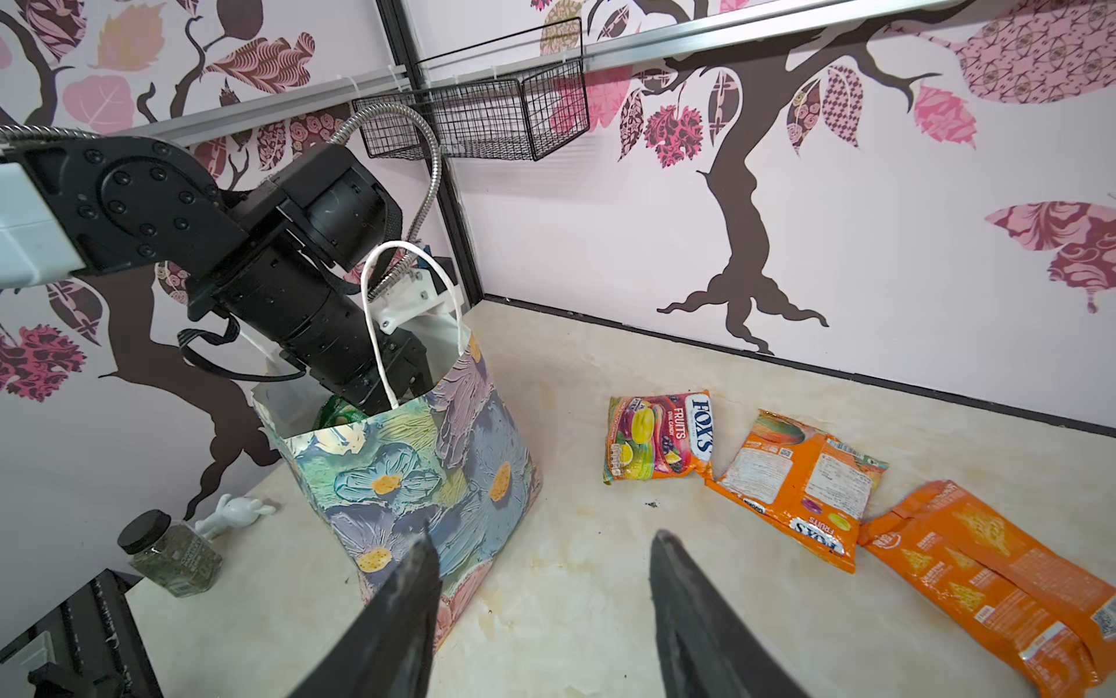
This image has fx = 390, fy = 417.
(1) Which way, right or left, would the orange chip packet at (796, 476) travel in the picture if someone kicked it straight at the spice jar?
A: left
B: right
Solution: A
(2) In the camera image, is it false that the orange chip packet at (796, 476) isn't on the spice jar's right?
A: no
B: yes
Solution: B
